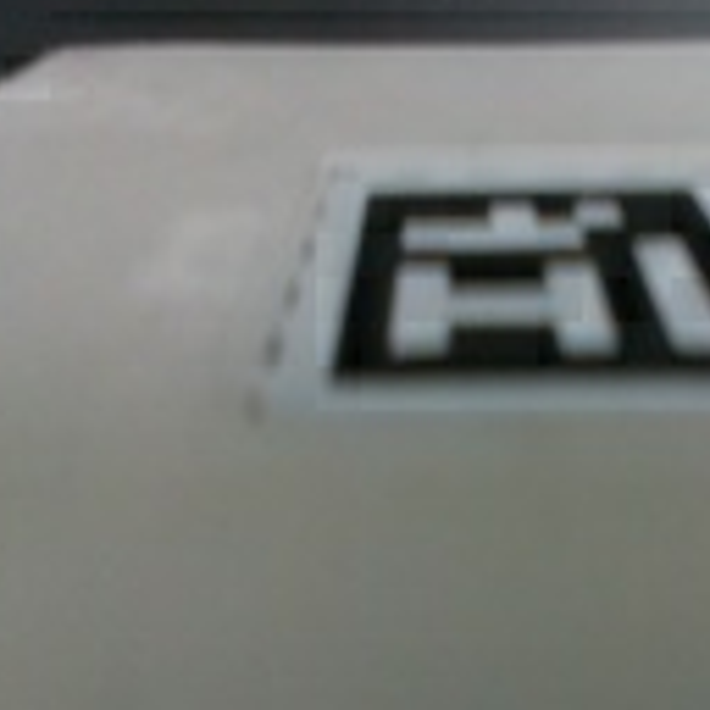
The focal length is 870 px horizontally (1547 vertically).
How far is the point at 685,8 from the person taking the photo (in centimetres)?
12.5

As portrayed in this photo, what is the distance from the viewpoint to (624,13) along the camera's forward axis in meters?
0.126

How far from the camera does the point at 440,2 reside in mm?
126

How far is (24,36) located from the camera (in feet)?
0.415

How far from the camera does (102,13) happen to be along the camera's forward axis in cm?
12.7

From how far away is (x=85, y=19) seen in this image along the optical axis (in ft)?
0.416
